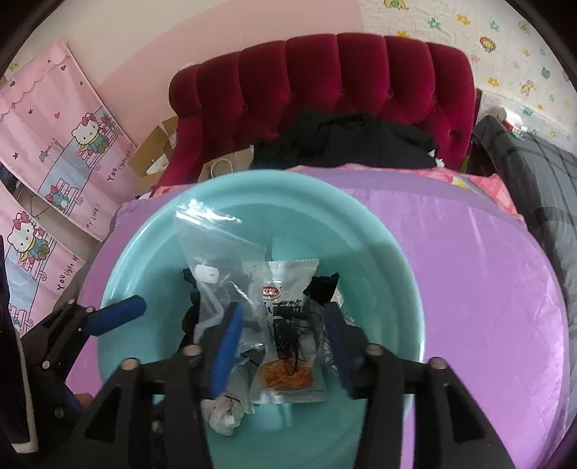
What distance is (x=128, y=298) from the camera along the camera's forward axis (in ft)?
0.559

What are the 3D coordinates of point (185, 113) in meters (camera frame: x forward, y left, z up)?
(0.756, 0.446, 0.604)

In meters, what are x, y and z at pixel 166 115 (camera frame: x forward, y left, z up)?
(0.945, 0.689, 0.778)

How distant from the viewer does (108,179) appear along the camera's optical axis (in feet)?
3.042

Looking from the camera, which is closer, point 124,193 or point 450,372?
point 450,372

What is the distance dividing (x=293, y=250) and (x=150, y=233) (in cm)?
15.4

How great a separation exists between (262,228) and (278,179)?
0.054 metres

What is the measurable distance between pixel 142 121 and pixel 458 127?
1646mm

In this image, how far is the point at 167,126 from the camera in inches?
39.10

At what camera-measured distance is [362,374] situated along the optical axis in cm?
7.3

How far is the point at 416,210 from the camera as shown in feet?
0.787

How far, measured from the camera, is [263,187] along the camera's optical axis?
0.195 meters

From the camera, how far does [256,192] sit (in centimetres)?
20.0

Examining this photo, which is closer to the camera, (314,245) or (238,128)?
(314,245)

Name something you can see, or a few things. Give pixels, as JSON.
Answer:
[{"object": "purple bed", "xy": [487, 289]}]

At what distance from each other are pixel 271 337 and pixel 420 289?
0.157 metres

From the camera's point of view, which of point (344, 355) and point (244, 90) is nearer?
point (344, 355)

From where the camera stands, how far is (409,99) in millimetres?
602
